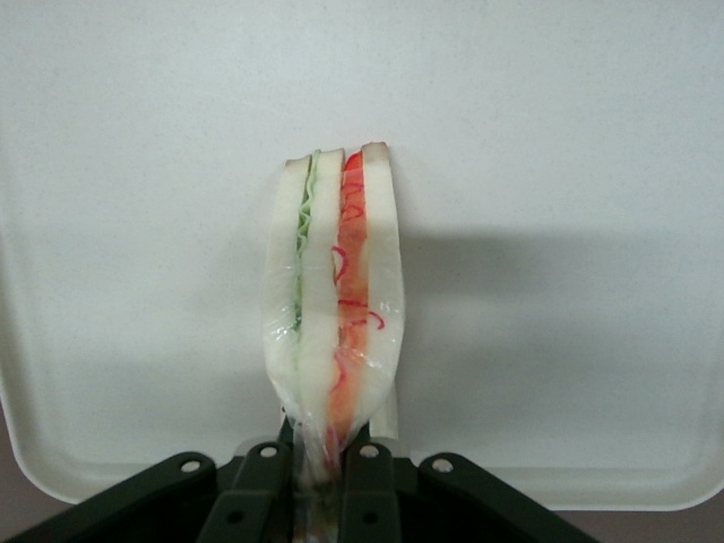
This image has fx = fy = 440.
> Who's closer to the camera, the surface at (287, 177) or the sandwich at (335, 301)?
sandwich at (335, 301)
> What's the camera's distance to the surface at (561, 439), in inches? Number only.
9.3
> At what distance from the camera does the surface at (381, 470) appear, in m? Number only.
0.110
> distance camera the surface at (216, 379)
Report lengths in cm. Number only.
22.9
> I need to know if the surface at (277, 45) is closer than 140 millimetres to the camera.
no
